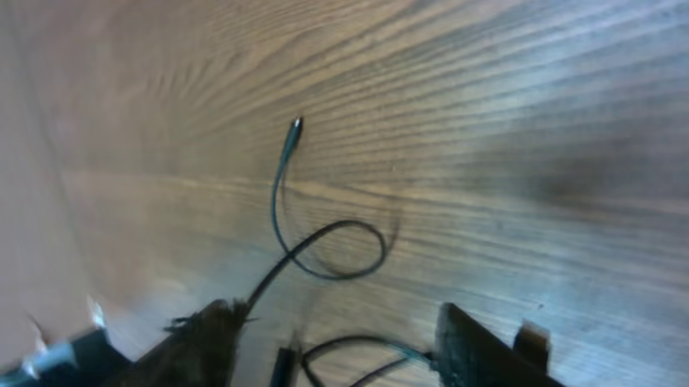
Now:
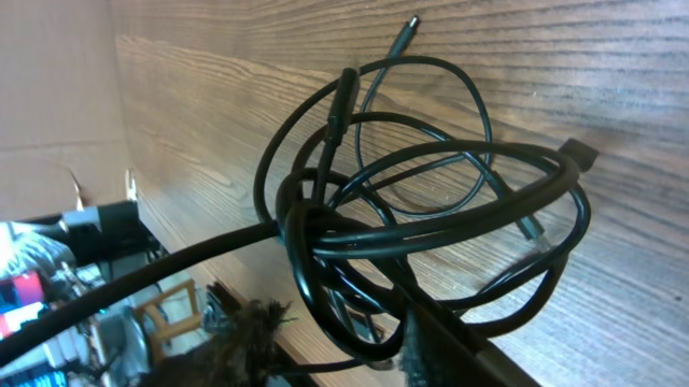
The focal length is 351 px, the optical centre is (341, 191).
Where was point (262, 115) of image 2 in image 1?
[201, 222]
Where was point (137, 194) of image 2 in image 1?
[105, 319]
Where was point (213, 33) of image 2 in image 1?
[147, 159]
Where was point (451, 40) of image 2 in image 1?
[326, 138]
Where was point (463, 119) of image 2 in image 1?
[353, 197]
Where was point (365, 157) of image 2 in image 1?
[291, 242]
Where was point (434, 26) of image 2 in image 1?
[311, 129]
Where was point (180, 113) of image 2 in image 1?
[132, 233]
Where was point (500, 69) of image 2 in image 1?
[365, 154]
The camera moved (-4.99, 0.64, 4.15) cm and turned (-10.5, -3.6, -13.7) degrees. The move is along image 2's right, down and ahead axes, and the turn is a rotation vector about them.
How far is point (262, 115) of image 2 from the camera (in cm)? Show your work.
Match in image 1: (201, 222)
Lens distortion: small
Without the rotation = (201, 222) rotated by (10.5, 3.6, 13.7) degrees = (229, 127)
Disparity in x = 229 - 262 = -33 px
Pixels from centre = 229 - 341 = -112 px
Depth = (focal length · move right - pixels from centre · move ahead) / disparity = (351 · (-4.99) - (-112) · 4.15) / (-33) = (-1751.49 - (-464.8)) / (-33) = -1286.69 / (-33) = 39.0 cm
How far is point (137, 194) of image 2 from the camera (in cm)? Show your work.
Match in image 1: (105, 319)
Lens distortion: small
Without the rotation = (105, 319) rotated by (10.5, 3.6, 13.7) degrees = (128, 195)
Disparity in x = 128 - 137 = -9 px, too small to triangulate
Depth ≈ 83.6 cm
